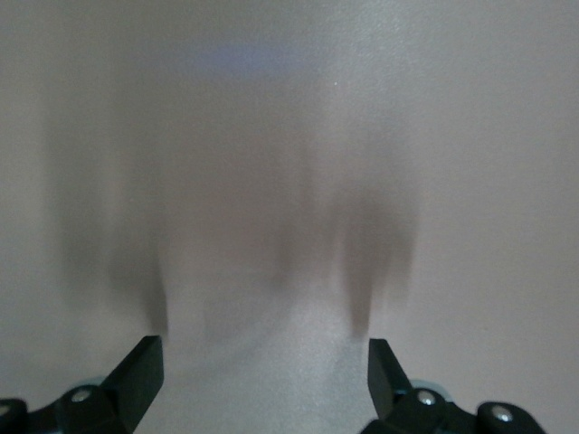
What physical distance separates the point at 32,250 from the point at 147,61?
9.4 cm

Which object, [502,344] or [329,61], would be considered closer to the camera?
[329,61]

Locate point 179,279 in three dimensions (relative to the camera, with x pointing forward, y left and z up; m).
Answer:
(0.153, 0.049, -0.027)

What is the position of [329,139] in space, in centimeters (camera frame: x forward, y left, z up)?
(14.5, -1.6, 3.3)

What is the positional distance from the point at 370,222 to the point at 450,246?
0.123ft

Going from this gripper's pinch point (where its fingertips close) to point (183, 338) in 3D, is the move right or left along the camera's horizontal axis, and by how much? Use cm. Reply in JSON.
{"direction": "left", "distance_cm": 3.8}

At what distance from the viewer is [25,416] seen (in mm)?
102

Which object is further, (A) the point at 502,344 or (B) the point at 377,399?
(A) the point at 502,344

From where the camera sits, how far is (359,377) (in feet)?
0.536

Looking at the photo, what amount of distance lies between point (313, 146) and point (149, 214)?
0.245 feet

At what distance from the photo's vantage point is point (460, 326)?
0.160 meters

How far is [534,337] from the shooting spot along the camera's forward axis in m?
0.162

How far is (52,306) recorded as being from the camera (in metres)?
0.154

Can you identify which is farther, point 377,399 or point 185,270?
point 185,270

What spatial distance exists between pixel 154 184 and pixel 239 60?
0.202 ft

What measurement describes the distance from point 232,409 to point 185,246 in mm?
82

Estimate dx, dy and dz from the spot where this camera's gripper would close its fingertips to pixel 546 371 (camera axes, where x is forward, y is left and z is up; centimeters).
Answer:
(0.1, -13.2, -1.3)

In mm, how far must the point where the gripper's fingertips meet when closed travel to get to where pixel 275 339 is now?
7

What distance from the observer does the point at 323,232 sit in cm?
15.1

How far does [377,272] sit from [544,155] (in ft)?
0.284

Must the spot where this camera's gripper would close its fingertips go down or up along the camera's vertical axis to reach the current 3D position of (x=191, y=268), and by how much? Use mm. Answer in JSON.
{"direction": "up", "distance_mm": 38}

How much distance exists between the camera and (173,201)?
5.80 inches

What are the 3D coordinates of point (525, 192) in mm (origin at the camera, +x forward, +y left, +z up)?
(150, -101, 11)

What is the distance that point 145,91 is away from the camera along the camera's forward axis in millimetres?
140

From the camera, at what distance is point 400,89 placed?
14.2cm
